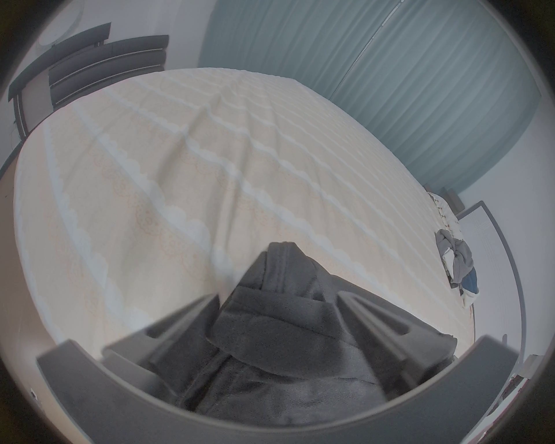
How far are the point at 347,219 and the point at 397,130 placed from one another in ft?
4.927

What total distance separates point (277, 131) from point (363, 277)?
26.6 centimetres

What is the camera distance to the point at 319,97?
2.486 ft

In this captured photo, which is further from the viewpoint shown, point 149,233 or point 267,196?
point 267,196

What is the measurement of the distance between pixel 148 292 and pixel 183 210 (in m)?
0.069

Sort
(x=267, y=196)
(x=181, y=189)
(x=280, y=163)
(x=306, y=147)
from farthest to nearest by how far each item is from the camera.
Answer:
(x=306, y=147)
(x=280, y=163)
(x=267, y=196)
(x=181, y=189)

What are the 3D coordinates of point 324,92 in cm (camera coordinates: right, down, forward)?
(42.3, -116.3, 104.3)

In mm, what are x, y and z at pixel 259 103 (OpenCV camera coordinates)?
(-40, -282, 297)

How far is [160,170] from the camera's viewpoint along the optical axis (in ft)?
0.391

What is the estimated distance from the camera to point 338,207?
20.6 cm

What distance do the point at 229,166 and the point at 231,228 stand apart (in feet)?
0.248

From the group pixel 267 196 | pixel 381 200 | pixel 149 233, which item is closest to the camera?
pixel 149 233

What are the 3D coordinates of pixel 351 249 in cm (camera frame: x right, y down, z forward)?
(9.4, 3.4, 17.7)

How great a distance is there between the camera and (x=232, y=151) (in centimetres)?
17.2

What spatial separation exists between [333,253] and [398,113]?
5.142 feet

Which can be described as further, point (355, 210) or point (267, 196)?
point (355, 210)

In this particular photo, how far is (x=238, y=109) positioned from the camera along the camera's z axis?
0.781 ft

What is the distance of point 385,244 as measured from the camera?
0.717 ft

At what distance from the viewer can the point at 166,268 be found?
0.089m

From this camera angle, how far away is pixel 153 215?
100 mm

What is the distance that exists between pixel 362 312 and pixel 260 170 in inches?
6.75

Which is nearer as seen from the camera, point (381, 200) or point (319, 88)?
point (381, 200)

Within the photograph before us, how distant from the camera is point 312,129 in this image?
328 millimetres
